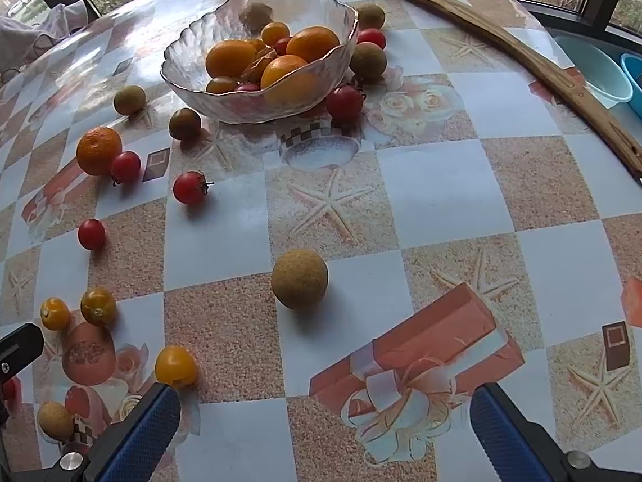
Give me the direct distance from the tan round fruit near (299, 279) to the long wooden board near (473, 16). In centimetres, please. Answer: Close to 25.9 centimeters.
Tell me the width of the tan round fruit near (299, 279) in the real world. In centimetres, please. Answer: Around 2.5 centimeters, I'd say.
How much distance separates the camera from the tan round fruit near (299, 279) (centimetres)? Answer: It's roughly 14.9 centimeters from the lens.
Can you tell how far the long wooden board near (473, 16) is from the camera (centimetres)? Answer: The camera is 19.7 centimeters from the long wooden board near (473, 16).
